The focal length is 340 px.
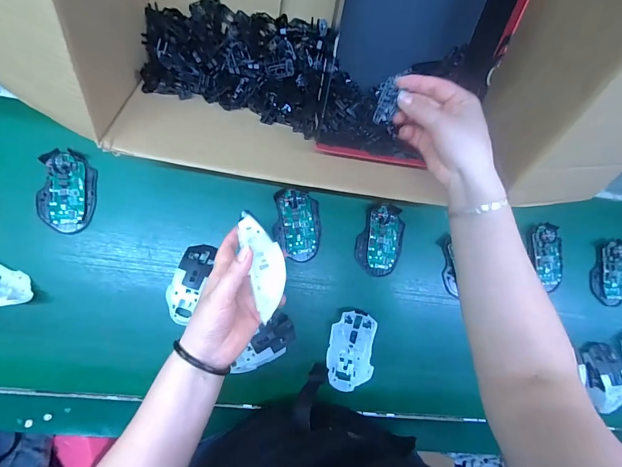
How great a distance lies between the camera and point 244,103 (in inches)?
18.66

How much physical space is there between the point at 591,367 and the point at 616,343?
74mm

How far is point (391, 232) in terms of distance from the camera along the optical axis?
54.2cm

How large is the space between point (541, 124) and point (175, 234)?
1.657 feet

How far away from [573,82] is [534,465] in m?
0.371

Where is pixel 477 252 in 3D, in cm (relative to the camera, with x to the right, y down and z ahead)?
(16.6, 1.9, 33.6)

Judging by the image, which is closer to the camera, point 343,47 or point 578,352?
point 343,47

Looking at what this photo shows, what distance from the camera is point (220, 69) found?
1.513ft

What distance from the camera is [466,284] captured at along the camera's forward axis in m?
0.350

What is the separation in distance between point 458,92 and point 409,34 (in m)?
0.143

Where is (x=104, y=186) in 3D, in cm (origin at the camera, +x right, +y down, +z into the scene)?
(-30.3, -6.9, 49.4)

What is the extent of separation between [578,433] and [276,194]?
42.2 centimetres

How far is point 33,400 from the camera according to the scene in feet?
1.497

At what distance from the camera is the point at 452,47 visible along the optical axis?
43.3 cm

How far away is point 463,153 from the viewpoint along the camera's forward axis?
1.086ft

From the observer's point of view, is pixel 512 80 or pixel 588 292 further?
pixel 588 292

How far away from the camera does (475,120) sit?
0.335 metres

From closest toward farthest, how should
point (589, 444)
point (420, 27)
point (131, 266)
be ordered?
point (589, 444) → point (420, 27) → point (131, 266)

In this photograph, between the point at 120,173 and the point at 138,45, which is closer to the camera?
the point at 138,45

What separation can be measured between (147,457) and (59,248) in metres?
0.342

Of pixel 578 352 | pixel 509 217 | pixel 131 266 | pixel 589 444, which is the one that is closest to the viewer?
pixel 589 444

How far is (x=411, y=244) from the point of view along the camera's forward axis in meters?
0.546

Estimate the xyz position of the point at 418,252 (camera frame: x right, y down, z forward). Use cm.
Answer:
(17.4, 3.1, 54.5)
